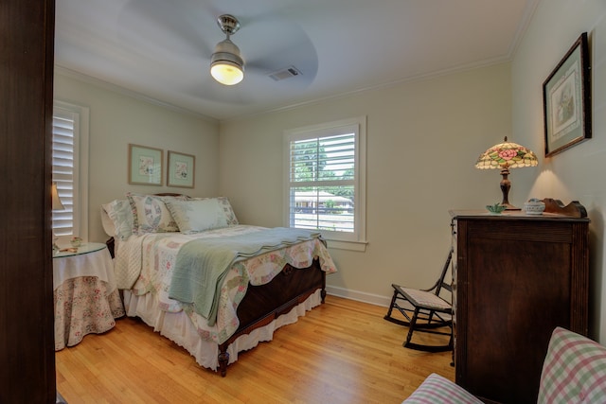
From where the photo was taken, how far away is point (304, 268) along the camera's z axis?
253cm

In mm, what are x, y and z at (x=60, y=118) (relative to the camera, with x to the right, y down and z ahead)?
(-2355, -808, 2438)

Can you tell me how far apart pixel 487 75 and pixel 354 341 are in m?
2.69

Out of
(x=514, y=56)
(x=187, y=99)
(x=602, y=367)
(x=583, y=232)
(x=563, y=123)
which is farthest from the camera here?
(x=187, y=99)

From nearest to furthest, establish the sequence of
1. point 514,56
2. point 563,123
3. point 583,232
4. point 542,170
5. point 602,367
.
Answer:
point 602,367, point 583,232, point 563,123, point 542,170, point 514,56

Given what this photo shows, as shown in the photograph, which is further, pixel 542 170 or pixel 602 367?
pixel 542 170

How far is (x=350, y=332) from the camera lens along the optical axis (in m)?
2.26

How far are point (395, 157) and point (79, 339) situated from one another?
332cm

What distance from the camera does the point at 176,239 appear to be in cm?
222

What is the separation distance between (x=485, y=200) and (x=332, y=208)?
154cm

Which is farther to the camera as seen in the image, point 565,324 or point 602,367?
point 565,324

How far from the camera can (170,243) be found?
215 centimetres

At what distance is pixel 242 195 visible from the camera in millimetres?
3902

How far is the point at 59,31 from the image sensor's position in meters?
1.90

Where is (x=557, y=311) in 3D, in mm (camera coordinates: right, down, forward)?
(1080, 467, 1068)

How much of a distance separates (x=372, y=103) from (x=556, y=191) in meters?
1.93

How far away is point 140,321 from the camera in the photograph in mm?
2428

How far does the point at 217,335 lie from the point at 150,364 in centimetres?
60

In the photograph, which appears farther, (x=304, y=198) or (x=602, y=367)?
(x=304, y=198)

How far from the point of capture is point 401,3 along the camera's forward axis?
1668 mm

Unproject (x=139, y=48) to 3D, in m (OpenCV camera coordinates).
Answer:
(-1.40, -1.32, 2.16)

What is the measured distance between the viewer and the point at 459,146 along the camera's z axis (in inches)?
96.7

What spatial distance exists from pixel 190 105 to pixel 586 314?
4.04m
